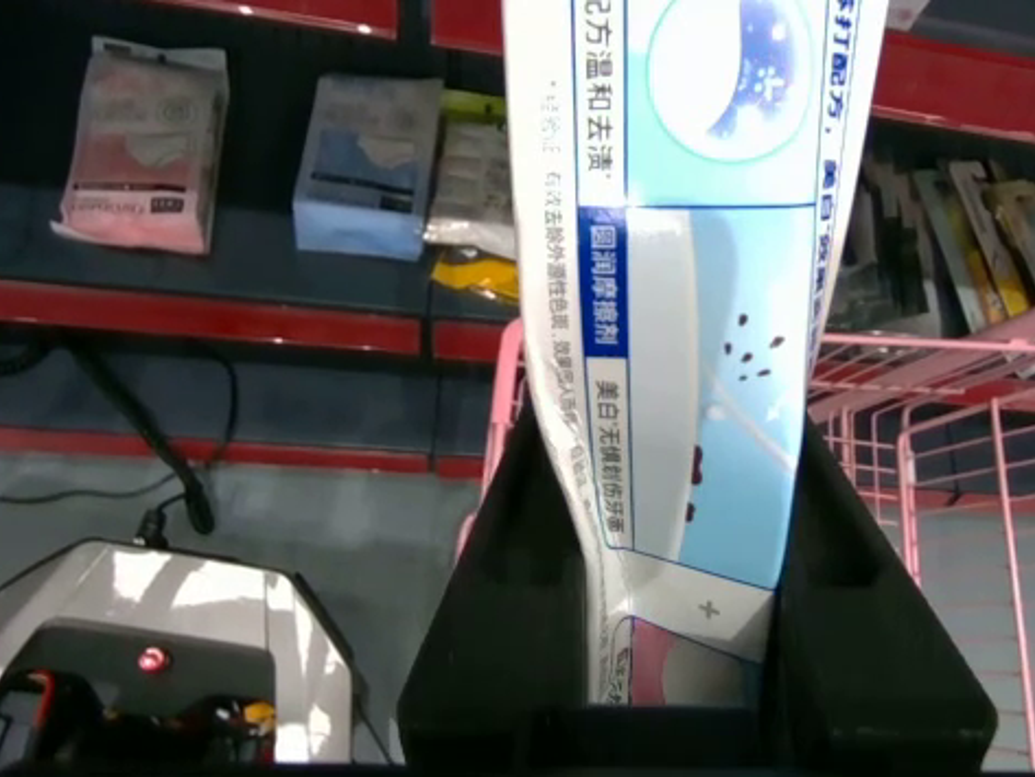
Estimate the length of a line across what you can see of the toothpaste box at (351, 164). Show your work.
Physical span ≈ 11.2 cm
Edges: (302, 159), (430, 172)
Apparent span = √((430 - 302)² + (172 - 159)²) = 129 px
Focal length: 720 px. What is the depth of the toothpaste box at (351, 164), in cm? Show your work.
Distance = focal length · physical span / apparent span = 720 · 11.2 / 129 = 62.5 cm
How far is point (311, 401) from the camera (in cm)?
102.6
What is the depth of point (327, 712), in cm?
84.0
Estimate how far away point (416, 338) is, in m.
0.67
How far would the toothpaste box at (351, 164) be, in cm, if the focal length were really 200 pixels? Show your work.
Distance = focal length · physical span / apparent span = 200 · 11.2 / 129 = 17.4 cm
